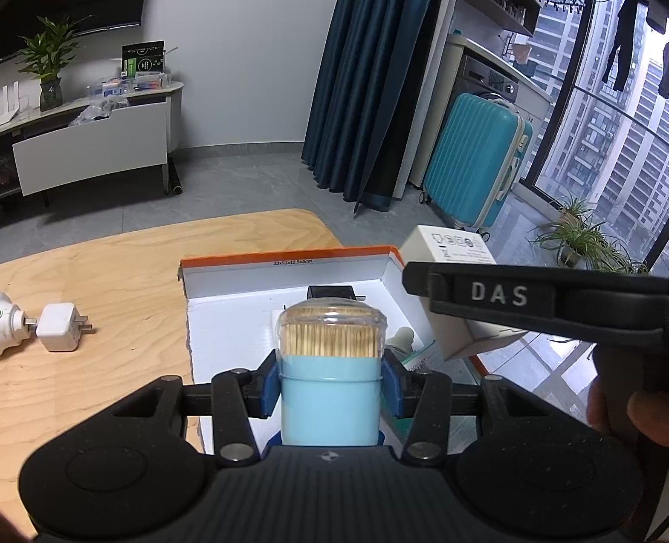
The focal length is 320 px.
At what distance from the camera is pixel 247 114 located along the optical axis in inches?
52.85

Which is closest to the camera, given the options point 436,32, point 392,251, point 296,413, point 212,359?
point 296,413

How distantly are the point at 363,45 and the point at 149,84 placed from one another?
0.79m

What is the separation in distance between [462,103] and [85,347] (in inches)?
54.96

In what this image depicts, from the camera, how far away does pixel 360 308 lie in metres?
0.13

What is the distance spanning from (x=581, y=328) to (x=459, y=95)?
1.42 metres

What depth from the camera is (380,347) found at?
0.421ft

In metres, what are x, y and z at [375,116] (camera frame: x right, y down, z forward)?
(0.150, -0.570, 1.067)

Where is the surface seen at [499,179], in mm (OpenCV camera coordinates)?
(618, -353, 1054)

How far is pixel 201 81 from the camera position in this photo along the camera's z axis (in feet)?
3.68

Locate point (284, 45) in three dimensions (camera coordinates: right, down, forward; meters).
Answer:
(-0.219, -1.022, 1.162)

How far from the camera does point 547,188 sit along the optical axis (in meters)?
2.00

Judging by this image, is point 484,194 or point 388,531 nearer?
point 388,531

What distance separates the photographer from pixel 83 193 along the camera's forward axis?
98.9cm

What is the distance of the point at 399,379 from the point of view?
112 millimetres

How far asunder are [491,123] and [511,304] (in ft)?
3.79

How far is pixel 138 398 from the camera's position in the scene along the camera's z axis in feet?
0.25

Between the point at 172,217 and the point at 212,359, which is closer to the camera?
the point at 212,359

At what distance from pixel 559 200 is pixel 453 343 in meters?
2.46

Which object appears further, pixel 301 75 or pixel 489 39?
pixel 489 39

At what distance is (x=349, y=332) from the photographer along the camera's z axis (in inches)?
4.86

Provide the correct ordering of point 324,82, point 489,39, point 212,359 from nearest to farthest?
point 212,359, point 324,82, point 489,39

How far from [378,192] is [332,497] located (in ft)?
4.06
